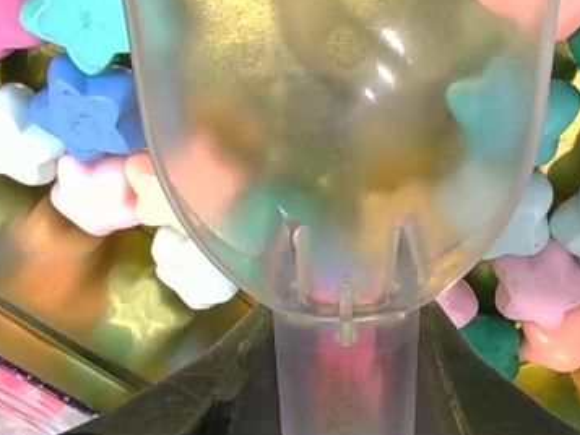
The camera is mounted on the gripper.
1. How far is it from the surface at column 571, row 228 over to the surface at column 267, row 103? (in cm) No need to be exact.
7 cm
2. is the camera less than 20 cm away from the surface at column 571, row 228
Yes
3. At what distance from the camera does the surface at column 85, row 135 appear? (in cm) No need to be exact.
15 cm
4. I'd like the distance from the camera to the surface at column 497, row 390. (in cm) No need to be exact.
9 cm
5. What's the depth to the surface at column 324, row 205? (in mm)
110 mm
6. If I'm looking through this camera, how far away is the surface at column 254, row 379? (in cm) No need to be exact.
10 cm
